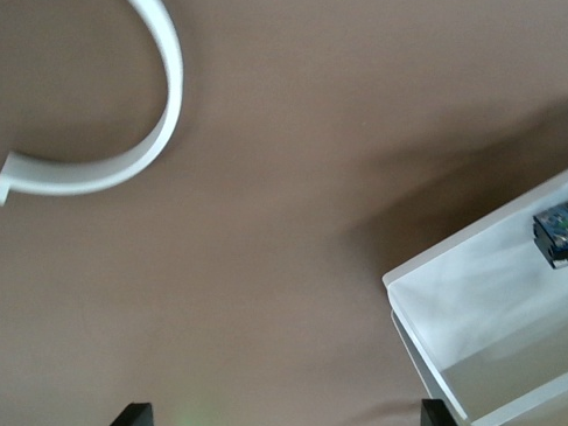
Question: From the camera's viewpoint, is the spot at pixel (561, 196) closer in than the spot at pixel (49, 298)? Return a boolean.
Answer: True

Question: Estimate depth: the curved white plastic strip at (162, 130).
Answer: The curved white plastic strip at (162, 130) is at a depth of 30.9 cm.

Question: So which is further, the spot at pixel (268, 256) or the spot at pixel (307, 77)?
Answer: Between the spot at pixel (268, 256) and the spot at pixel (307, 77), the object deeper in the scene is the spot at pixel (268, 256).

